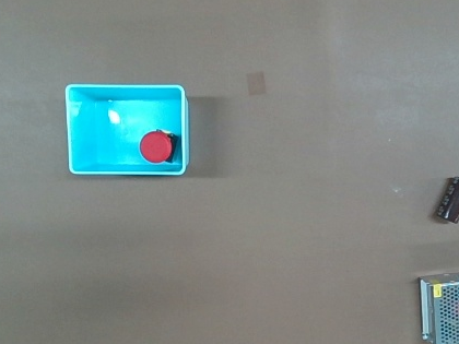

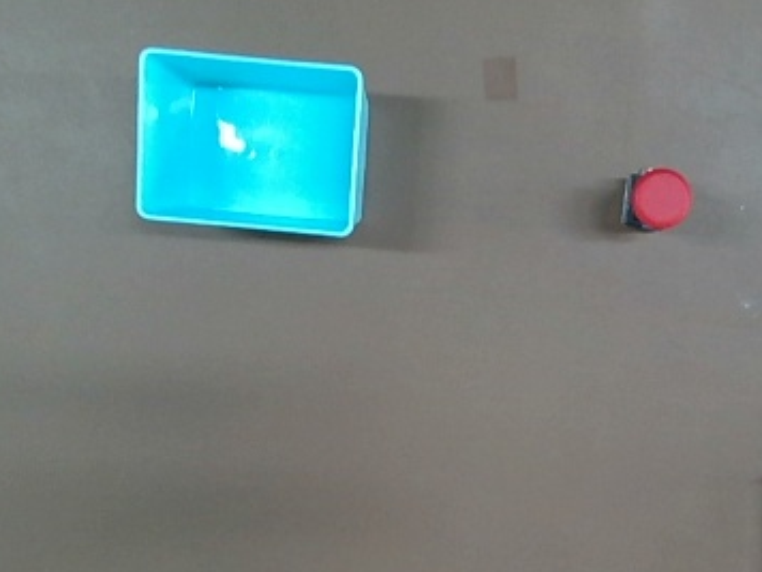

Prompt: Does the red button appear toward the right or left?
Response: Right

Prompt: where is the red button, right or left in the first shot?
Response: Left

